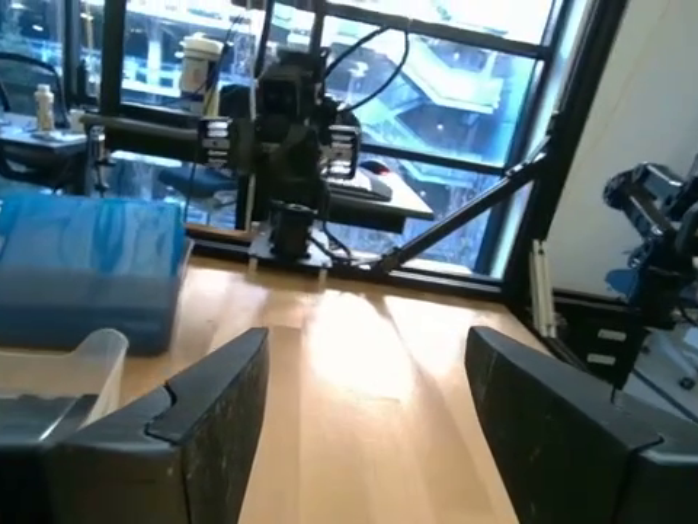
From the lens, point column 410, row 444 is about 396 mm away.
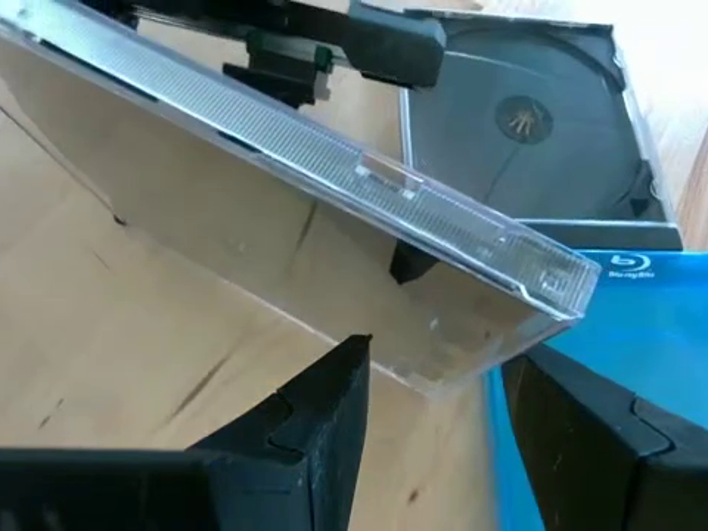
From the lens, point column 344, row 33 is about 177 mm away.
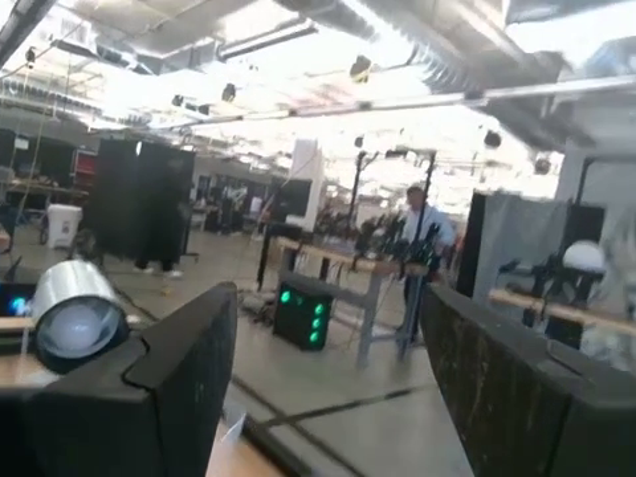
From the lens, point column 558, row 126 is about 4533 mm away.
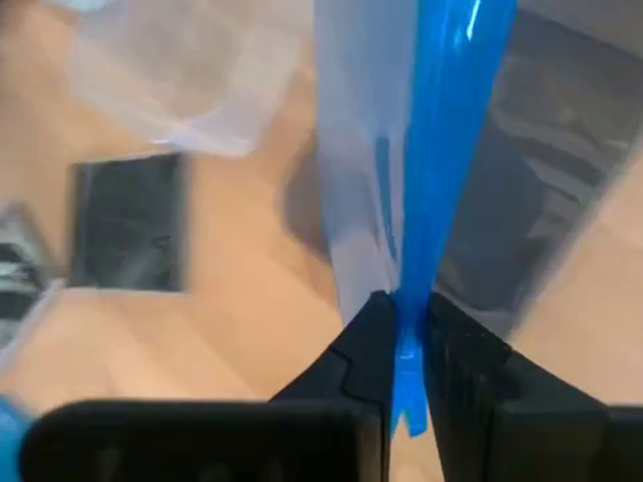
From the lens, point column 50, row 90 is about 479 mm away.
